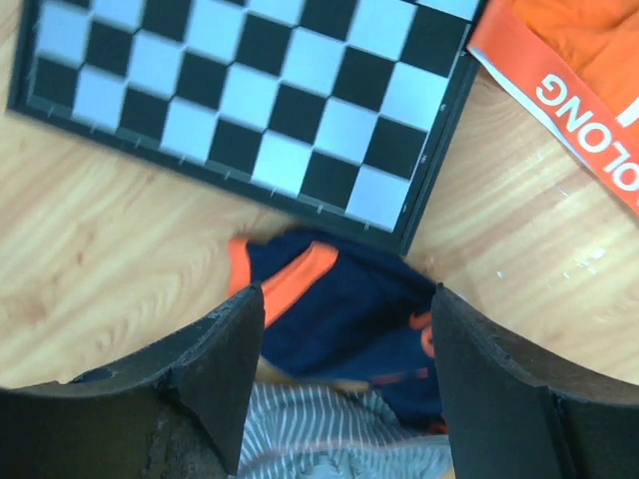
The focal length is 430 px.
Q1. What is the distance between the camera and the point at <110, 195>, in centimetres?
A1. 36.1

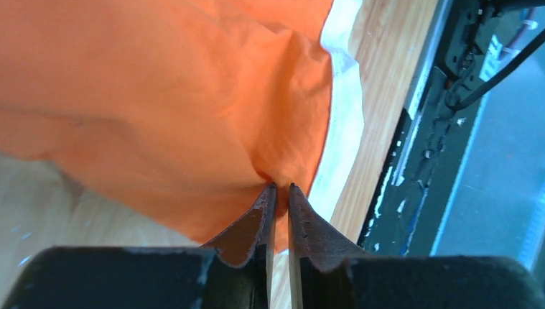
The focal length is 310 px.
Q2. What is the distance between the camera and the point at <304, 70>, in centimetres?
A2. 14.7

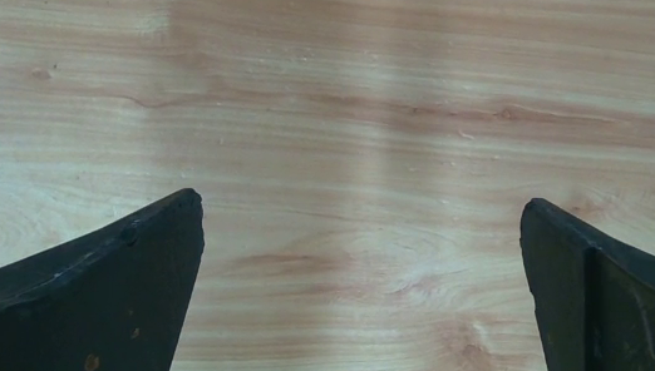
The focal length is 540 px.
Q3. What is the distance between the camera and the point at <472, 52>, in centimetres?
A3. 30.0

